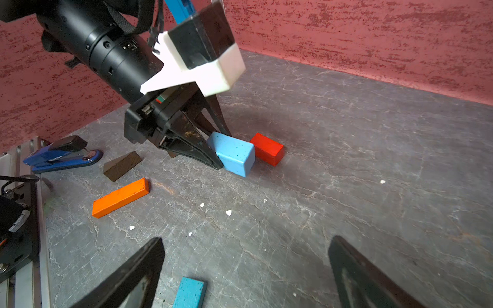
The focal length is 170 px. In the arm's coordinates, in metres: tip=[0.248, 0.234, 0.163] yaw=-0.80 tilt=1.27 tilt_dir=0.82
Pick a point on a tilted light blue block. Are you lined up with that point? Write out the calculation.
Tilted light blue block: pixel (234, 154)
Where the gripper would land if it went straight down: (264, 297)
Gap right in the image: about -0.017 m
Gap up in the image: about 0.103 m
Image right, in the arm's axes = (cos(yaw), sin(yaw)) = (cos(-0.80), sin(-0.80)) = (0.697, -0.717)
Image up, in the arm's axes = (-sin(yaw), cos(yaw)) = (0.717, 0.697)
Move = gap right * image right + gap up * image up = -0.017 * (0.697, -0.717) + 0.103 * (0.717, 0.697) = (0.062, 0.084) m
New position = tip + move = (0.248, 0.234) + (0.062, 0.084) = (0.310, 0.318) m
Distance to move = sqrt(0.062^2 + 0.084^2) = 0.104 m
Lined up (within 0.02 m)? 0.104 >= 0.02, so no
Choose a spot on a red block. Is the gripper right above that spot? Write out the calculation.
Red block: pixel (266, 149)
Where the gripper would land if it went straight down: (264, 297)
Gap right in the image: about 0.021 m
Gap up in the image: about 0.187 m
Image right, in the arm's axes = (cos(yaw), sin(yaw)) = (cos(-0.80), sin(-0.80)) = (0.697, -0.717)
Image up, in the arm's axes = (-sin(yaw), cos(yaw)) = (0.717, 0.697)
Move = gap right * image right + gap up * image up = 0.021 * (0.697, -0.717) + 0.187 * (0.717, 0.697) = (0.149, 0.115) m
New position = tip + move = (0.248, 0.234) + (0.149, 0.115) = (0.397, 0.349) m
Distance to move = sqrt(0.149^2 + 0.115^2) = 0.188 m
Lined up (within 0.02 m)? 0.188 >= 0.02, so no
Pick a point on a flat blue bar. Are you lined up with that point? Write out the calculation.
Flat blue bar: pixel (189, 293)
Where the gripper would land if it went straight down: (264, 297)
Gap right in the image: about -0.084 m
Gap up in the image: about 0.002 m
Image right, in the arm's axes = (cos(yaw), sin(yaw)) = (cos(-0.80), sin(-0.80)) = (0.697, -0.717)
Image up, in the arm's axes = (-sin(yaw), cos(yaw)) = (0.717, 0.697)
Move = gap right * image right + gap up * image up = -0.084 * (0.697, -0.717) + 0.002 * (0.717, 0.697) = (-0.057, 0.062) m
New position = tip + move = (0.248, 0.234) + (-0.057, 0.062) = (0.191, 0.296) m
Distance to move = sqrt((-0.057)^2 + 0.062^2) = 0.084 m
Lined up (within 0.02 m)? 0.084 >= 0.02, so no
